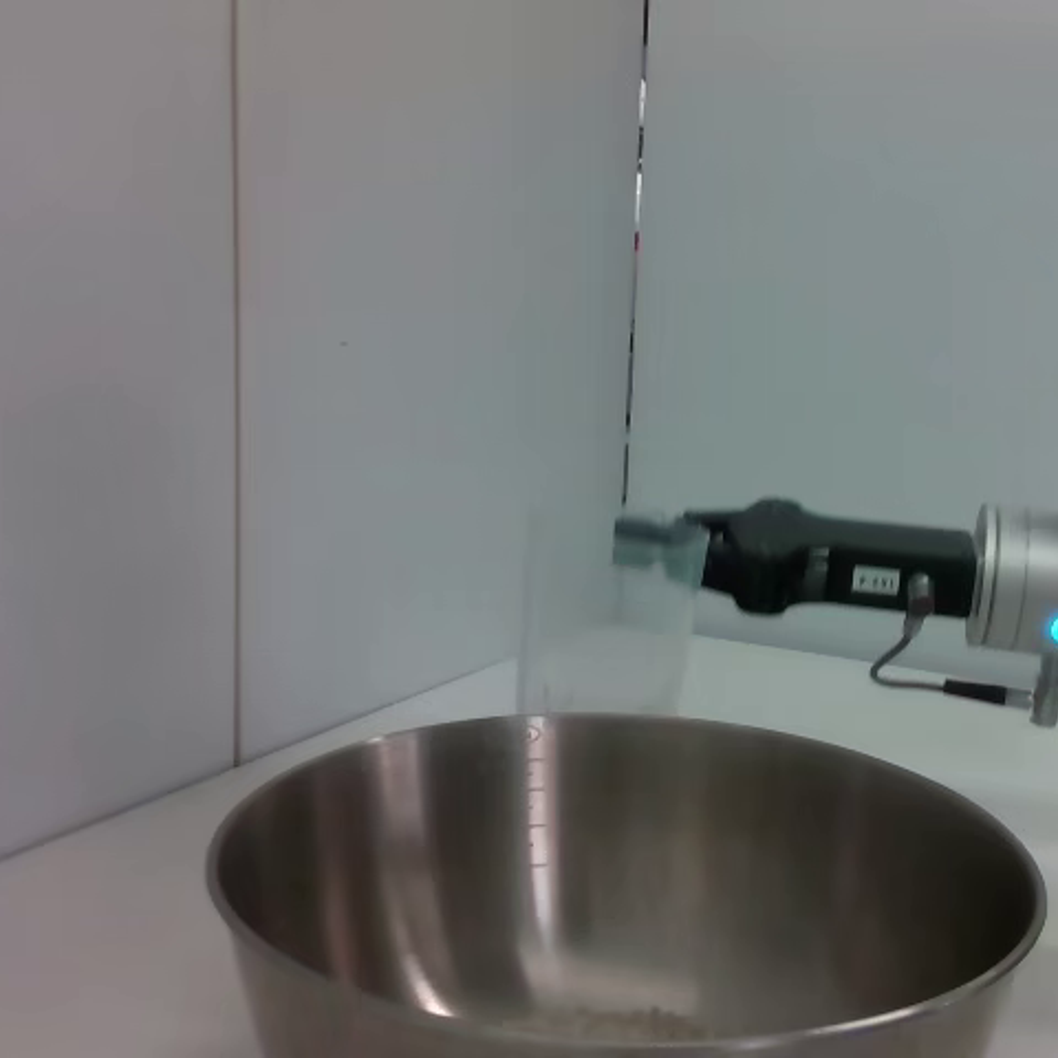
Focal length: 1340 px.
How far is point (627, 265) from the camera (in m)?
1.012
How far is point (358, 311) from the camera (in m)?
0.717
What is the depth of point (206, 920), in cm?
50.0
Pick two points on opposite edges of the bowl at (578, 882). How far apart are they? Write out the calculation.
True size ≈ 21.5 cm
Edges: (210, 886), (1041, 886)
Apparent size = 1041 - 210 = 831 px
